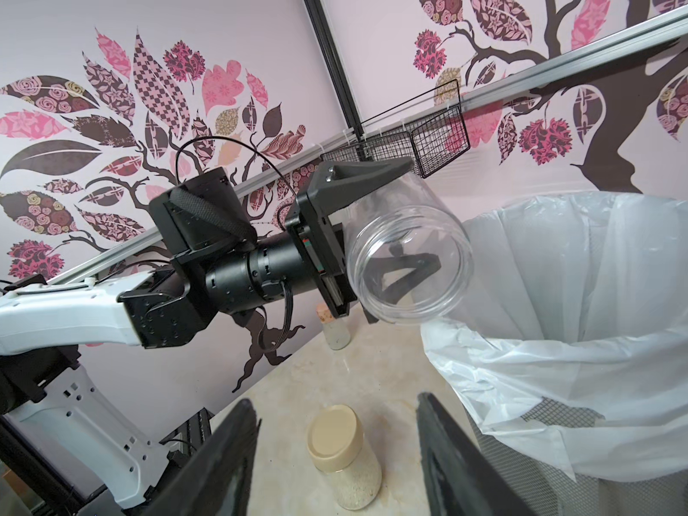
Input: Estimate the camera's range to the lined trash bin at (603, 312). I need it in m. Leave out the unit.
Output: 0.364
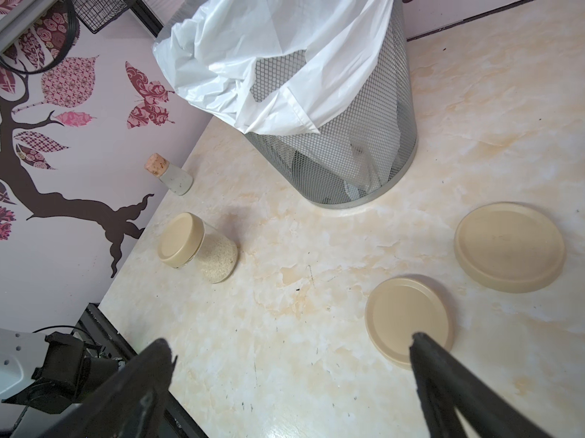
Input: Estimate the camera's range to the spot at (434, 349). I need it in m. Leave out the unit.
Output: 0.083
